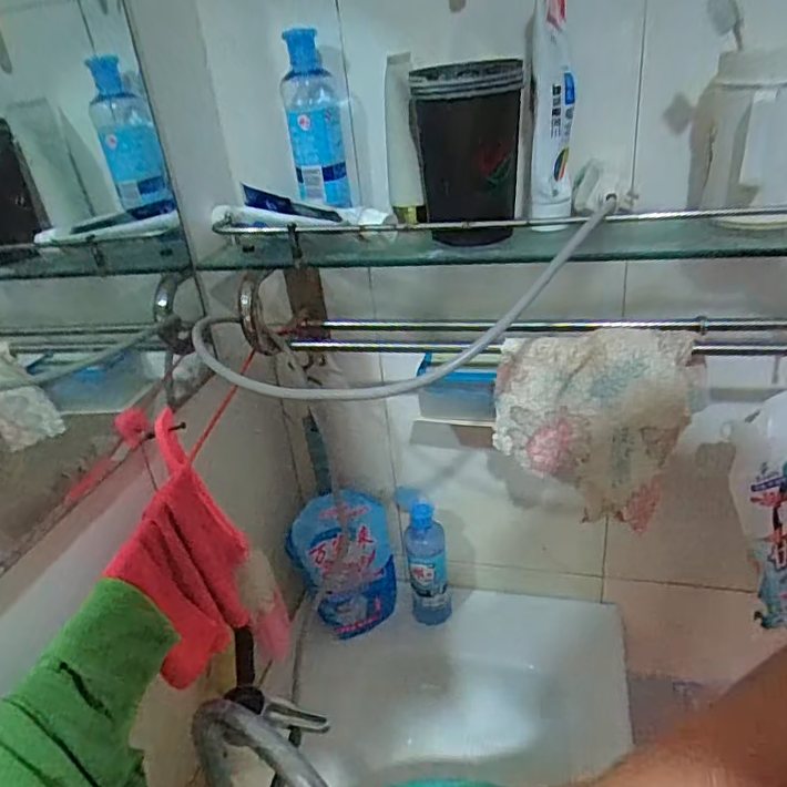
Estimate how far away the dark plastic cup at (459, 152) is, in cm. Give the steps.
Endpoints: (465, 62), (480, 246)
Actual size ≈ 14.7 cm
Size in pixels = √((480 - 465)² + (246 - 62)²) = 185 px
Focal length ≈ 630 px
Depth = focal length · actual size / size in pixels = 630 · 14.7 / 185 = 50.1 cm
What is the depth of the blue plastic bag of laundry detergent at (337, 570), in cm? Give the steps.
Endpoints: (341, 489), (341, 639)
Actual size ≈ 18.2 cm
Size in pixels = 639 - 489 = 150 px
Depth = focal length · actual size / size in pixels = 630 · 18.2 / 150 = 76.4 cm
